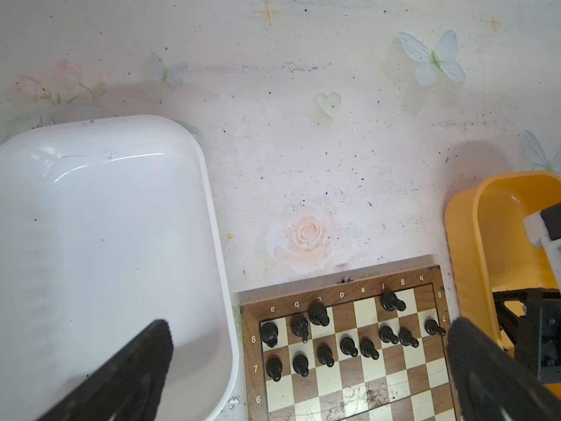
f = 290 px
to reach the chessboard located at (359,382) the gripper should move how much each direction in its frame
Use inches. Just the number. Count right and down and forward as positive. 2.1, 9.1, 4.5
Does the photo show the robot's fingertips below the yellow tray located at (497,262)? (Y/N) Y
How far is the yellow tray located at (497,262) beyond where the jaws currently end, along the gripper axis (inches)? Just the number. 9.1
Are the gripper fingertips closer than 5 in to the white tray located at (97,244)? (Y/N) N
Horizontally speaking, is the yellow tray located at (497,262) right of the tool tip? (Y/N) Y
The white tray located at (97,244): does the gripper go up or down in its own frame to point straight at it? down
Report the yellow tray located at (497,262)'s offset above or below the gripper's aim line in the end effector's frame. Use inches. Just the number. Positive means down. 7.3
